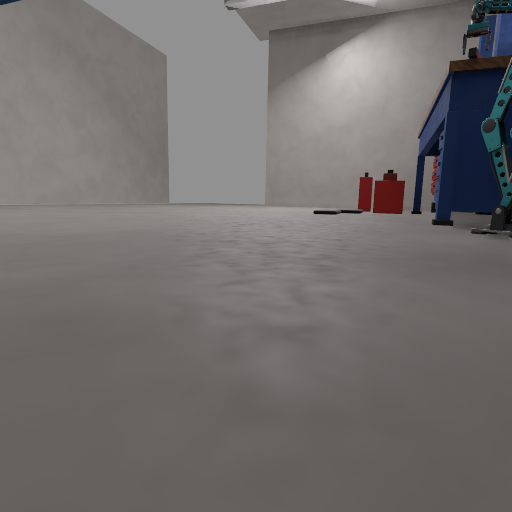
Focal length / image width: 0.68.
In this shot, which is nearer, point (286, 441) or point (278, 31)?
point (286, 441)

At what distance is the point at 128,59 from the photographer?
21.150ft

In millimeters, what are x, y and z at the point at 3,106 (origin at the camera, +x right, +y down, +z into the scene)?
(-3186, -1886, 4450)

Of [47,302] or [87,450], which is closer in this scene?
[87,450]

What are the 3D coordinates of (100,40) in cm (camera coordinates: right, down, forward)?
(-256.3, -355.2, 581.3)

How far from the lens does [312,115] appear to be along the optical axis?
620.3 cm

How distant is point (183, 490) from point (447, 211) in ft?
7.160

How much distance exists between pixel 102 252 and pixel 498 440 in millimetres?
795

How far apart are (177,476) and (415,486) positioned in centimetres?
11.0

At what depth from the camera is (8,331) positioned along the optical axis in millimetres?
335

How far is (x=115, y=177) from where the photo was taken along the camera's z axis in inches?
250.31

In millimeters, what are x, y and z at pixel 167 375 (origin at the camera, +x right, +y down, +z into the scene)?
(-65, 87, 258)

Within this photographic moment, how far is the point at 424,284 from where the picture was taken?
1.835 ft

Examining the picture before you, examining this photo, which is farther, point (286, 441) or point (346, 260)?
point (346, 260)

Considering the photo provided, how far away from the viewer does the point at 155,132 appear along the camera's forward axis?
7.334 m

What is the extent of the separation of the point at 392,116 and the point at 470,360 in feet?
20.706

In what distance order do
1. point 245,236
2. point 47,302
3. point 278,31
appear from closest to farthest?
1. point 47,302
2. point 245,236
3. point 278,31

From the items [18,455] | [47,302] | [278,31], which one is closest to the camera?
[18,455]

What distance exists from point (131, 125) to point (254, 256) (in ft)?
22.190

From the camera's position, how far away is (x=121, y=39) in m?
6.249

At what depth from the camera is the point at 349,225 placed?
1.863m

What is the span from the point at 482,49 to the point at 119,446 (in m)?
6.011

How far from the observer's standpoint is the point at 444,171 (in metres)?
1.975
